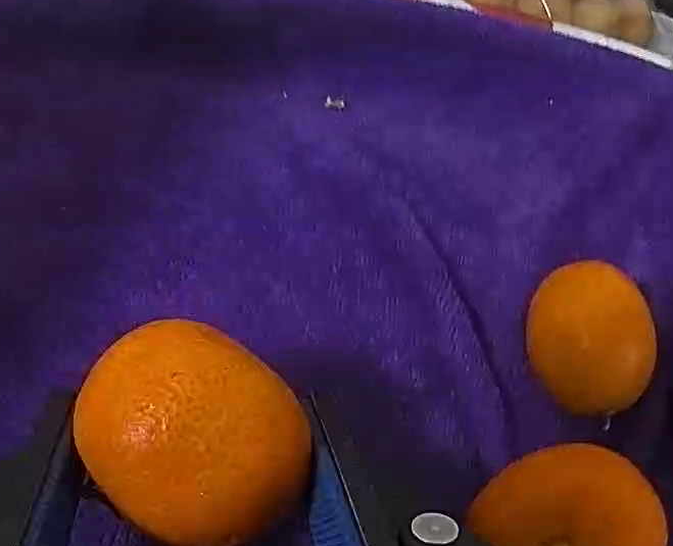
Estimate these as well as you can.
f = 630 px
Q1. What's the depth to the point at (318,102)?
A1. 7.9 inches.

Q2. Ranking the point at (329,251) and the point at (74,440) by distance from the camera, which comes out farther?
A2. The point at (329,251).

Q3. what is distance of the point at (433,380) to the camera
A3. 5.7 inches.

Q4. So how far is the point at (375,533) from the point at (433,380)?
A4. 2.7 inches.

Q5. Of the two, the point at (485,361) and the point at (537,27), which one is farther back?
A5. The point at (537,27).

